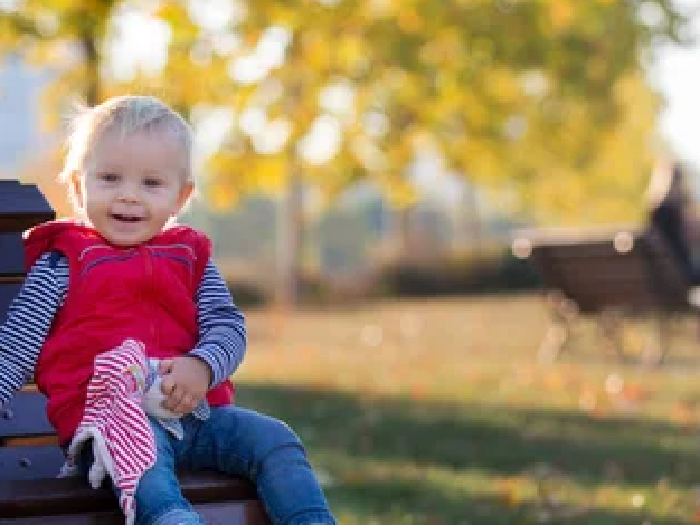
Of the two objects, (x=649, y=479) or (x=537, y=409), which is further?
(x=537, y=409)

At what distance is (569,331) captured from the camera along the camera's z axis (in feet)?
48.7

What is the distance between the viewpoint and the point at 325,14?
2573cm

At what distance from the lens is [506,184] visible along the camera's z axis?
39804 mm

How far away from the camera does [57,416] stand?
11.9 feet

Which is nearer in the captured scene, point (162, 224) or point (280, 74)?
point (162, 224)

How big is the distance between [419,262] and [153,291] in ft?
110

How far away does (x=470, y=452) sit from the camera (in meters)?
8.34

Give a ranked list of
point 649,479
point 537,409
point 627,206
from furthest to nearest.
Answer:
1. point 627,206
2. point 537,409
3. point 649,479

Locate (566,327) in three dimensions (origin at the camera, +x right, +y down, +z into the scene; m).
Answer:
(1.87, 0.56, 14.79)

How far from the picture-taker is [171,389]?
3.49 m

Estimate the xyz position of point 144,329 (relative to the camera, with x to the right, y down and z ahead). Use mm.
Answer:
(-432, 141, 3646)

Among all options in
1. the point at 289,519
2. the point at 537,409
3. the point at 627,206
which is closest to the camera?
the point at 289,519

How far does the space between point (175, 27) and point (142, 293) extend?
13.8 m

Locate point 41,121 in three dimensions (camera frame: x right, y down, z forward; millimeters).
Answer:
(-4901, -2241, 27530)

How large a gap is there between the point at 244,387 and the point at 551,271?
3.49 m

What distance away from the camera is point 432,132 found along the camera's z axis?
31.1m

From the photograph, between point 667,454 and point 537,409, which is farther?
point 537,409

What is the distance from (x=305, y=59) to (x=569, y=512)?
2195 cm

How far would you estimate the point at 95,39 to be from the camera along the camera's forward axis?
57.1ft

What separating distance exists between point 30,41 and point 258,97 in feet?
26.5

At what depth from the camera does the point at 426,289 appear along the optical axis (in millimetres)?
36678

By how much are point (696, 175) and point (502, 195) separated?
498 inches
